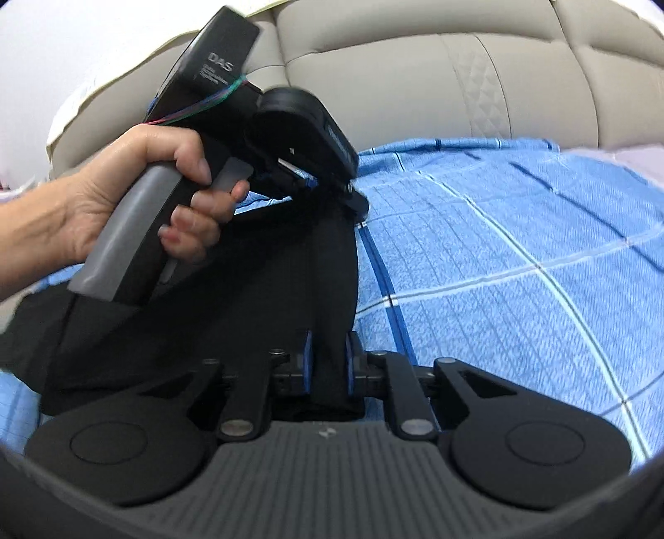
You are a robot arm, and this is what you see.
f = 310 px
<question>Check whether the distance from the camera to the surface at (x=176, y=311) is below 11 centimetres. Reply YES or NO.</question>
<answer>NO</answer>
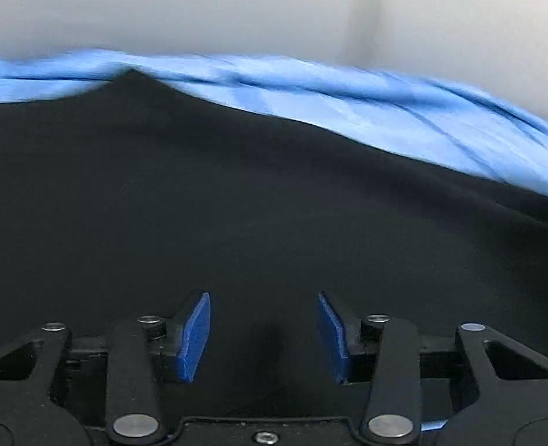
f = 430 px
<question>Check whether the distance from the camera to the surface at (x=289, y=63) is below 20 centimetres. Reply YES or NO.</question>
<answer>NO</answer>
